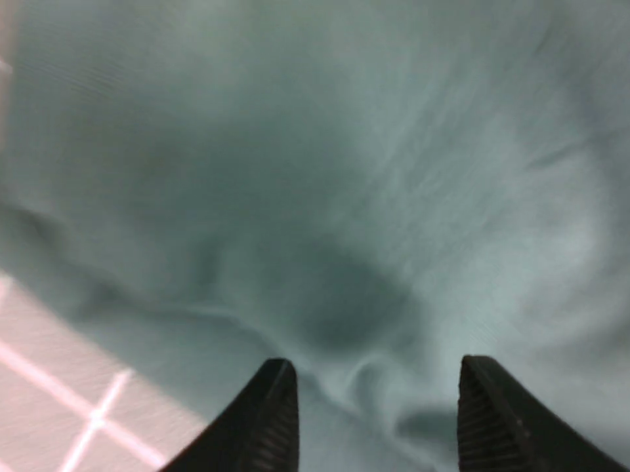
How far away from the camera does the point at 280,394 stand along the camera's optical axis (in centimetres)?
9.9

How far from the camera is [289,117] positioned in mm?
153

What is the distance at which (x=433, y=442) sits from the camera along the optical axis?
0.531 feet

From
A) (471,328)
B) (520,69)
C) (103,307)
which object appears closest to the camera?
(520,69)

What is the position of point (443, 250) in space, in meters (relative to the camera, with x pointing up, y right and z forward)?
(-0.004, 0.034, 0.153)

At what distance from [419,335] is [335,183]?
48 millimetres

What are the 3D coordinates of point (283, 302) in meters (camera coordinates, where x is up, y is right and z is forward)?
(-0.019, -0.009, 0.166)

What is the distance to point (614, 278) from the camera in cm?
14.5

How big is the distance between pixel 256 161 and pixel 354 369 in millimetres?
63

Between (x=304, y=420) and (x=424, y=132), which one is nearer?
(x=424, y=132)

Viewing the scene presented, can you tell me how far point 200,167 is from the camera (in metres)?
0.162

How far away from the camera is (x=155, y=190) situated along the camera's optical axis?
16.6 centimetres

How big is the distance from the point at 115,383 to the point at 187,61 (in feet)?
0.324

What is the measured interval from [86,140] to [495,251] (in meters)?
0.114

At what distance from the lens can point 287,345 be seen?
0.169 metres

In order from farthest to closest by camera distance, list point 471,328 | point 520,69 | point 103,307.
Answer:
1. point 103,307
2. point 471,328
3. point 520,69

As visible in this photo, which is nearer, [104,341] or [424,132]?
[424,132]

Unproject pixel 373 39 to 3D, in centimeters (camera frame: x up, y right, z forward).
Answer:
(4.7, 1.4, 14.4)

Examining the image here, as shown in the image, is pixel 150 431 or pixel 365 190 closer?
pixel 365 190

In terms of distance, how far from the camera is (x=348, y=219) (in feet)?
0.513

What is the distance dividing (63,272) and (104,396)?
4.1 centimetres

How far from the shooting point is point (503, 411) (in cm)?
8.9

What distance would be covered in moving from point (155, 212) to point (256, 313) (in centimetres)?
3.9
